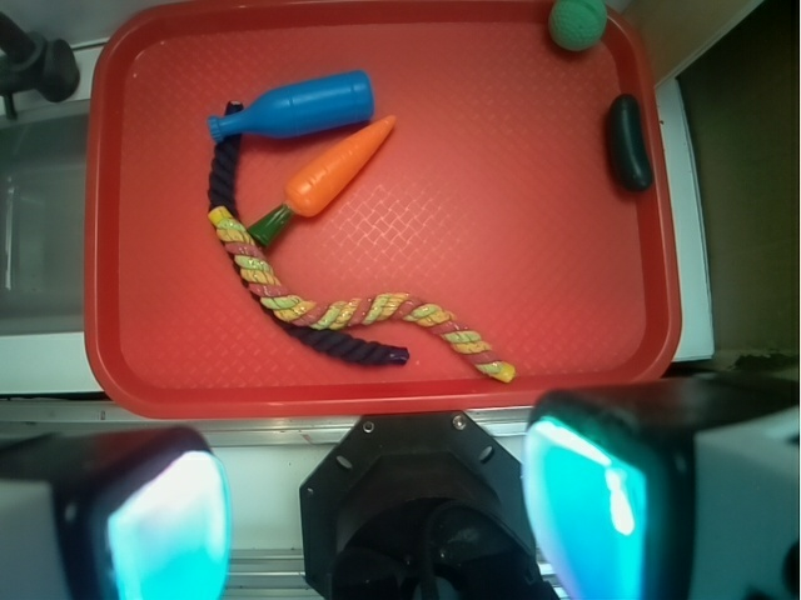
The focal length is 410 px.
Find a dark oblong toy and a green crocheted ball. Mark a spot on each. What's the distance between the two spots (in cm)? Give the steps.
Dark oblong toy: pixel (628, 143), depth ≈ 27.3 cm
Green crocheted ball: pixel (576, 21), depth ≈ 26.8 cm
Offset in the image plane ≈ 9.1 cm
Depth offset = 27.3 - 26.8 = 0.5 cm
Distance = √(offset in the image plane² + depth offset²) = √(9.1² + 0.5²) = 9.1 cm
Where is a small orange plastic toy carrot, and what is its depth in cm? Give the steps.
Position in the image: (334, 171)
Opposite edges: (259, 242), (382, 118)
Span in the image = √((382 - 259)² + (242 - 118)²) = 175 px
Real span ≈ 11.9 cm
Depth = focal length × real span / span in the image = 410 × 11.9 / 175 = 27.9 cm
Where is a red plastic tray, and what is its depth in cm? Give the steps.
Position in the image: (526, 313)
Opposite edges: (86, 209), (670, 209)
Span in the image = 670 - 86 = 584 px
Real span ≈ 39.9 cm
Depth = focal length × real span / span in the image = 410 × 39.9 / 584 = 28.0 cm
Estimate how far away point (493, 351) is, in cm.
27.7
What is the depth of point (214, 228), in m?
0.281
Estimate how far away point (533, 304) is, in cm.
28.2
